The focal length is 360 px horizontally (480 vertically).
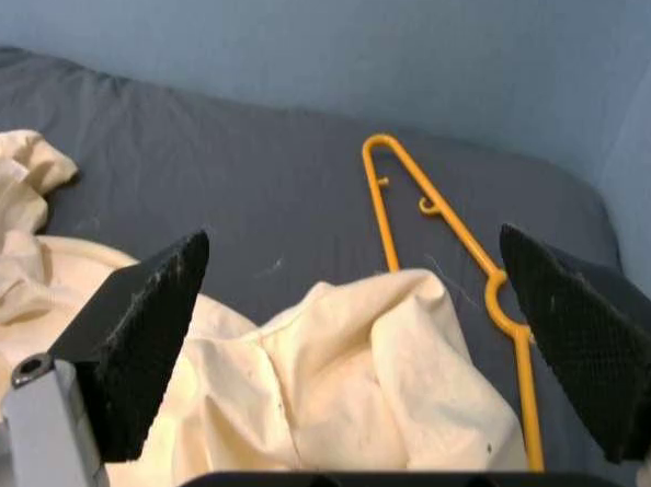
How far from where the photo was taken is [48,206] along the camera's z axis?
0.438 metres

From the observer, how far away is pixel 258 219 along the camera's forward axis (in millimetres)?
424

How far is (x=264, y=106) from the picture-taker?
626mm

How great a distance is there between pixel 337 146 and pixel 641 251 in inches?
14.37

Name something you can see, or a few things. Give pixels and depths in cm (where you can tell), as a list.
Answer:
- cloth (350, 394): 22.5 cm
- hanger (460, 229)

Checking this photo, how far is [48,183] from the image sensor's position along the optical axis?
0.444 meters

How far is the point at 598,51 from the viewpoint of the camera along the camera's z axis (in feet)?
1.394

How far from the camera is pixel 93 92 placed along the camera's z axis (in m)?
0.658

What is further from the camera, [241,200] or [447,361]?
[241,200]

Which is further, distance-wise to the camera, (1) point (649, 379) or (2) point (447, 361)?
(2) point (447, 361)

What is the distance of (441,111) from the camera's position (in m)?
0.531

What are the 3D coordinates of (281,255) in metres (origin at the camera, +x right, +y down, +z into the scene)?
(-0.048, 0.009, 0.389)

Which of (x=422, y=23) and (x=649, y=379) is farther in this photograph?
(x=422, y=23)

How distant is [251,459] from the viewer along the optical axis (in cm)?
20.5

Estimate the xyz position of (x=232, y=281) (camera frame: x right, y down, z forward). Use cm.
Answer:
(-9.6, 2.9, 36.7)

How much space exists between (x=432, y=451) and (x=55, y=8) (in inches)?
36.03

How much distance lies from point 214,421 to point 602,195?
514mm

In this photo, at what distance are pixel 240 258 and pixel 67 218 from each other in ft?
0.739
